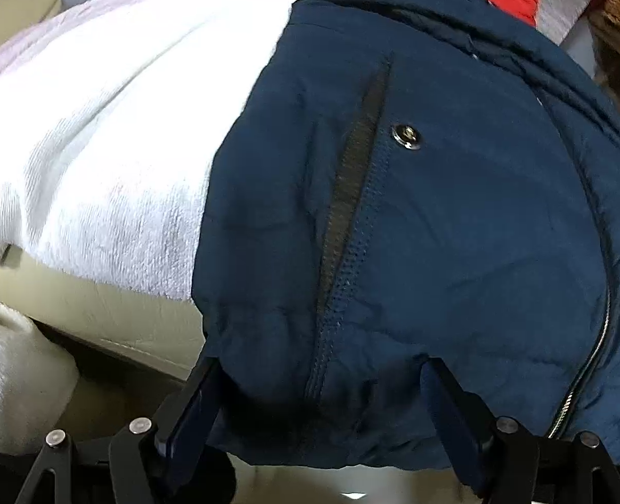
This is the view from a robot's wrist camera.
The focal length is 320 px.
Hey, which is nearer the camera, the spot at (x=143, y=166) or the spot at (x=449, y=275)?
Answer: The spot at (x=449, y=275)
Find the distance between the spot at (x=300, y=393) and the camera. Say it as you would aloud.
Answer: Eleven centimetres
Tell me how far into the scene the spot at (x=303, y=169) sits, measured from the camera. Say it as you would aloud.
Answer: Twelve centimetres
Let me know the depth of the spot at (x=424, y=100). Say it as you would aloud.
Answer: Fifteen centimetres
